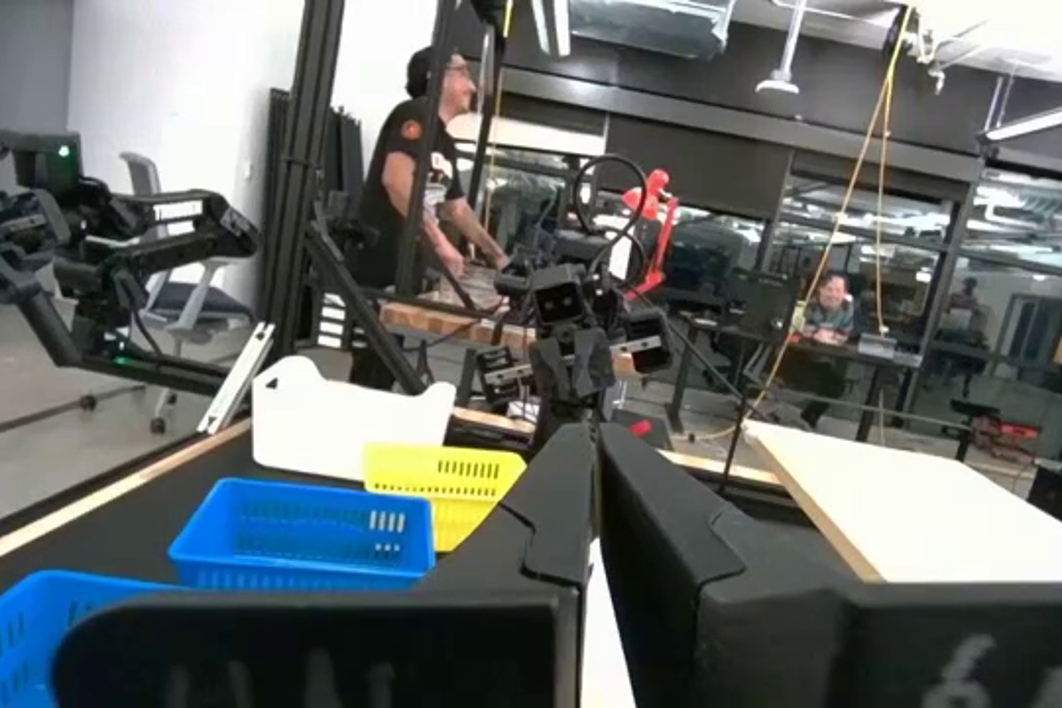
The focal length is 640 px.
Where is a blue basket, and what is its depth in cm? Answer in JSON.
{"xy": [276, 537], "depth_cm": 45.6}
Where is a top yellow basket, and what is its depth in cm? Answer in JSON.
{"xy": [463, 478], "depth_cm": 62.7}
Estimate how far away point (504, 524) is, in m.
0.07
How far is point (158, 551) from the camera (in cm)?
47.3
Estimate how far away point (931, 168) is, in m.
4.66
